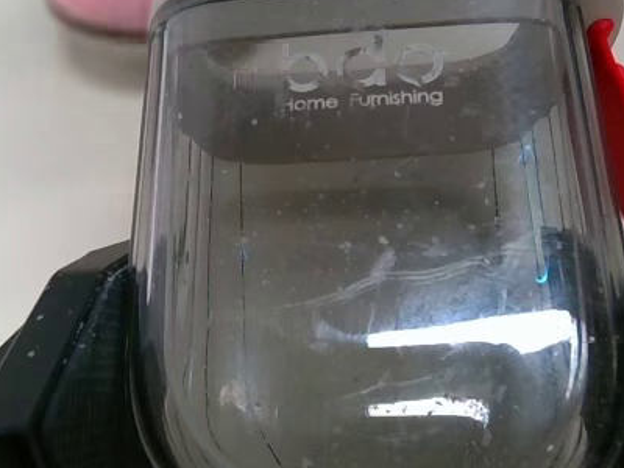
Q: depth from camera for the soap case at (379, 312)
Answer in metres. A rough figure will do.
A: around 0.08 metres
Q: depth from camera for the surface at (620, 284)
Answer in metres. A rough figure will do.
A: around 0.08 metres
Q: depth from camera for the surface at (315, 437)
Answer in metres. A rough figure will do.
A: around 0.07 metres
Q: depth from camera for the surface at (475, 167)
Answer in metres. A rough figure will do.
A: around 0.08 metres
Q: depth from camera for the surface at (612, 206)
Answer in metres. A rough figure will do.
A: around 0.08 metres
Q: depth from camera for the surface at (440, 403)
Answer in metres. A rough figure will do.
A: around 0.07 metres
